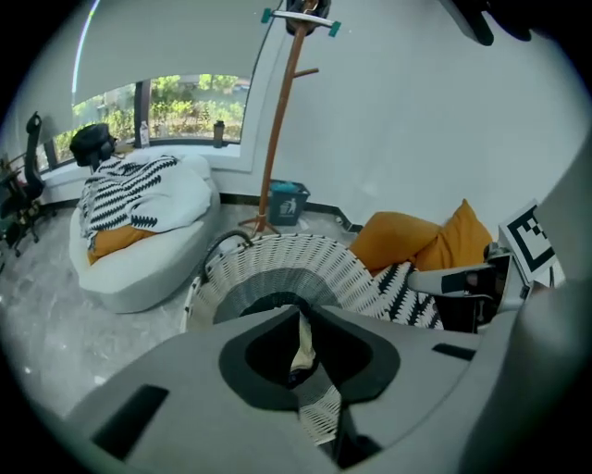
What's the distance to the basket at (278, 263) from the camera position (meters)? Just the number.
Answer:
0.401
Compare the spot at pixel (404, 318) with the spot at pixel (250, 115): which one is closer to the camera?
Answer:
spot at pixel (404, 318)
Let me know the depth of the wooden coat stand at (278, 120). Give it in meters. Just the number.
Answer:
0.406
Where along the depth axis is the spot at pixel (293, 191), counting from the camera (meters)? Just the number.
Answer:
0.852
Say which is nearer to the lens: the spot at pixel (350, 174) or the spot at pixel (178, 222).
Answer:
spot at pixel (178, 222)
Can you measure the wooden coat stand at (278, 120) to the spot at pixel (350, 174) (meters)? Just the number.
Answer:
0.812
